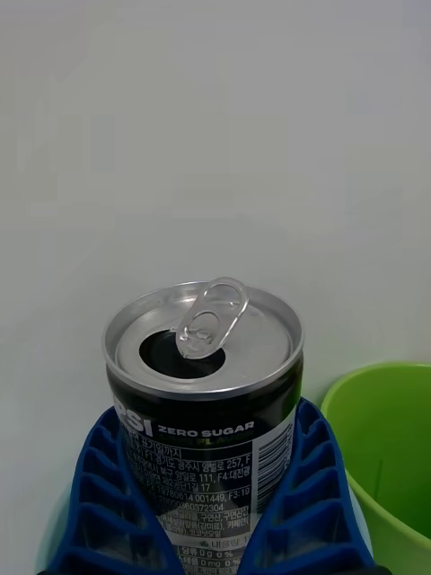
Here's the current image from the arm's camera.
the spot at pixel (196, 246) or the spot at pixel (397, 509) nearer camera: the spot at pixel (196, 246)
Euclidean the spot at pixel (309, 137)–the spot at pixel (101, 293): 162 millimeters
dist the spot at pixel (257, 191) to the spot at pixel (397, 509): 327 millimeters
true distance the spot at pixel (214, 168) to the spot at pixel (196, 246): 49 millimeters
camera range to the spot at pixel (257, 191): 222 millimeters
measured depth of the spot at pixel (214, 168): 211 millimeters
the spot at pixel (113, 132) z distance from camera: 195 millimeters
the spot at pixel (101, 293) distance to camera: 222 millimeters
